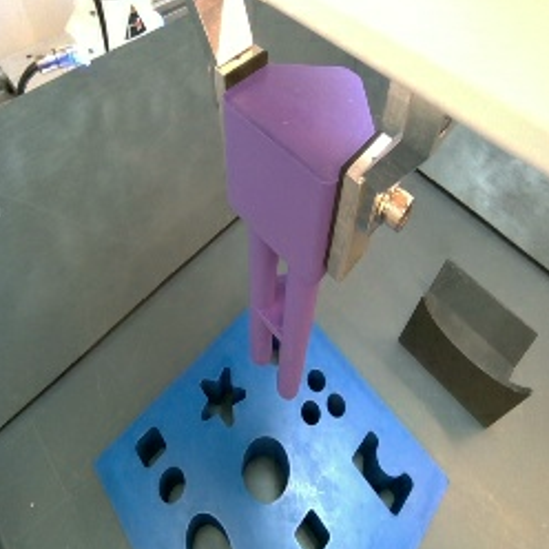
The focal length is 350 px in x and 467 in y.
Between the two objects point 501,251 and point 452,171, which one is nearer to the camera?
point 501,251

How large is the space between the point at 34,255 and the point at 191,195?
0.185m

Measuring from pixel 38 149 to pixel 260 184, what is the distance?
30.2cm

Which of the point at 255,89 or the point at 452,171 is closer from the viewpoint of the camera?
the point at 255,89

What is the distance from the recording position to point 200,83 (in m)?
0.443

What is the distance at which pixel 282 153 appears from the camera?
0.122 metres

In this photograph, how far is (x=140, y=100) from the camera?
1.310 ft

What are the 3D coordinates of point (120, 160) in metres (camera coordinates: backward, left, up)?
(-0.390, 0.175, 0.098)

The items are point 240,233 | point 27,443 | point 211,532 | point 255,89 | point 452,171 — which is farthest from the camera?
point 452,171

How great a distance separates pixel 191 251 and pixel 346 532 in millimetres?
306

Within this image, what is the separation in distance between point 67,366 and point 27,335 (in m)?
0.051

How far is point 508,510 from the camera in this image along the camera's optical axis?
356 millimetres

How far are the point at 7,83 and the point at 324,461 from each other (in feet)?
2.218

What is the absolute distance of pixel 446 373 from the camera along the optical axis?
15.78 inches

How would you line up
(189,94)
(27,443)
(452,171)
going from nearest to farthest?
(27,443) → (189,94) → (452,171)

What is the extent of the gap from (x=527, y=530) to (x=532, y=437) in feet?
0.258

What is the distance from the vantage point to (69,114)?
1.150 feet

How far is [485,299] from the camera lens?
43.5 cm

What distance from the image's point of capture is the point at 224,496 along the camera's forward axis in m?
0.297

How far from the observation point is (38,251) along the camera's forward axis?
34.0cm

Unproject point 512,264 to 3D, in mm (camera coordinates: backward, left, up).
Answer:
(-508, -347, 11)

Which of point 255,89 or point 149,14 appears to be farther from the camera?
point 149,14

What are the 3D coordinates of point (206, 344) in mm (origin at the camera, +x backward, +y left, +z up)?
(-415, 81, -63)
